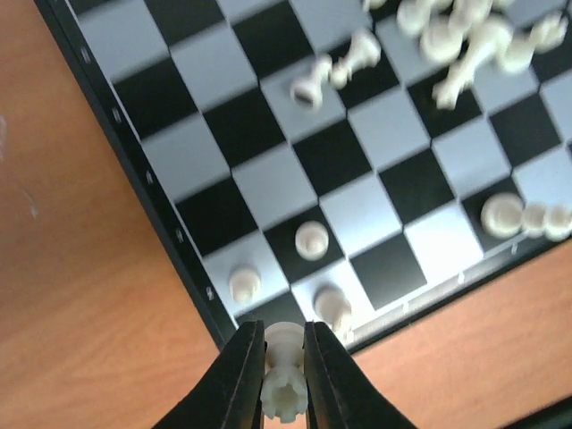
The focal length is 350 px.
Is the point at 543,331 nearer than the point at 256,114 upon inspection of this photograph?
No

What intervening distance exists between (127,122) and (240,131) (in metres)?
0.06

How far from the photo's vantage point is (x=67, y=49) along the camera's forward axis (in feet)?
0.54

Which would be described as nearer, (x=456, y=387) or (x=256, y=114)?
(x=256, y=114)

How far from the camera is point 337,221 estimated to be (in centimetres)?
17.2

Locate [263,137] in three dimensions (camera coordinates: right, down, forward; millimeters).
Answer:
(-9, -38, 170)

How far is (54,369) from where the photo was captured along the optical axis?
184 mm

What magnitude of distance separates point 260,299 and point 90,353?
0.10 m

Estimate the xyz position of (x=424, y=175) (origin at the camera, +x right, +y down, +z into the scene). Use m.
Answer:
(0.071, -0.020, 0.173)

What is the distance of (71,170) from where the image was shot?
0.596 feet

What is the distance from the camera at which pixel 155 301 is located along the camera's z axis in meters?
0.19

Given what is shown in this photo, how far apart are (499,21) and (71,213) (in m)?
0.23

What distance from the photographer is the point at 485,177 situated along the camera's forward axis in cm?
17.5

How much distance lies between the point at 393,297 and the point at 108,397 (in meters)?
0.16

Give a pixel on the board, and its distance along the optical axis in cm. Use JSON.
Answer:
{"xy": [223, 152], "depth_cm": 16.9}

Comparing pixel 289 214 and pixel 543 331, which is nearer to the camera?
pixel 289 214

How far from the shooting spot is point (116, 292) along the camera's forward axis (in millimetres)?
185

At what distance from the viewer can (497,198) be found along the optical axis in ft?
0.56
